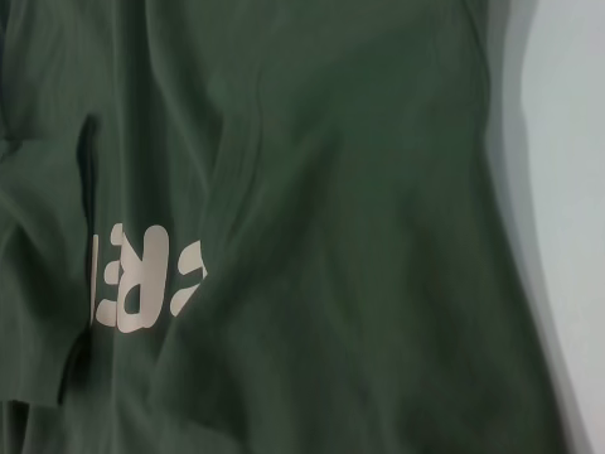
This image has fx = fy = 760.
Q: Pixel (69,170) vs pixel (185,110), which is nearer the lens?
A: pixel (185,110)
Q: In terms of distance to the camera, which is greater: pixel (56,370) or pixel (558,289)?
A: pixel (56,370)
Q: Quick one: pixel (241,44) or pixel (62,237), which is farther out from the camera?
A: pixel (62,237)
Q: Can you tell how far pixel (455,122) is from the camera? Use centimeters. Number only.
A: 25.0
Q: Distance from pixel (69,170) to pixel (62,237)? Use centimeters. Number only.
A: 4.0
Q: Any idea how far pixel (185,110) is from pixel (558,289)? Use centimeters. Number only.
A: 20.6
